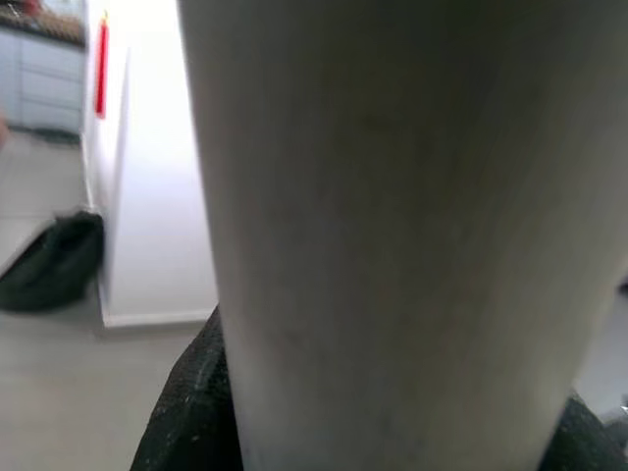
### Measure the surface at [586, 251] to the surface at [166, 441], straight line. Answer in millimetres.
63

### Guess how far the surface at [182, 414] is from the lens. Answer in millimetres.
61

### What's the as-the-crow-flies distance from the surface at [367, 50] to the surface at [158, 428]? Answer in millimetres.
59

